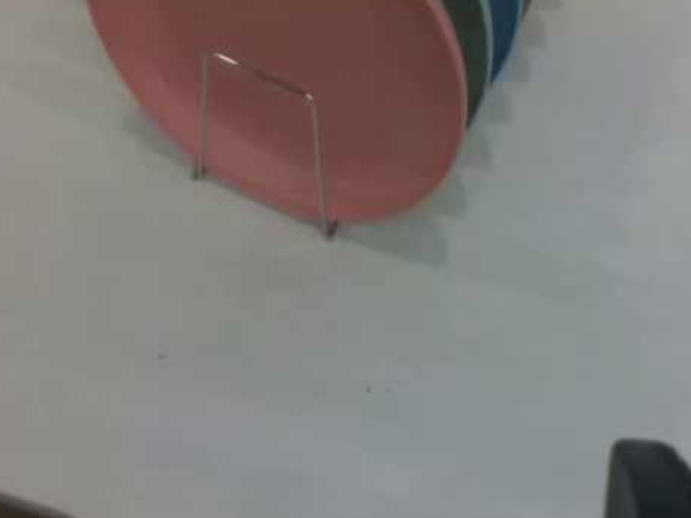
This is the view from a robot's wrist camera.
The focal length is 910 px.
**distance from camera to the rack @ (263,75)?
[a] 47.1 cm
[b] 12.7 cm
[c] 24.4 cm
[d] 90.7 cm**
a

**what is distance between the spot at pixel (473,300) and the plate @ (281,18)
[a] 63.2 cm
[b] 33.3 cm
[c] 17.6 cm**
c

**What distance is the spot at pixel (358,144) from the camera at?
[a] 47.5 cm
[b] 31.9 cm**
a

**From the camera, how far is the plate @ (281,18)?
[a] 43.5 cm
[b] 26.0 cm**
a

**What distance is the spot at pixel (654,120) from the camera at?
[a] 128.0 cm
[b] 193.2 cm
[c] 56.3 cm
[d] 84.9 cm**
c

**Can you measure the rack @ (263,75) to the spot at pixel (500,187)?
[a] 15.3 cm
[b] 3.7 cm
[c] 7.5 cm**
a

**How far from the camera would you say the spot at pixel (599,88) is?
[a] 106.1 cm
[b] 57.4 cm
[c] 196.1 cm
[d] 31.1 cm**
b

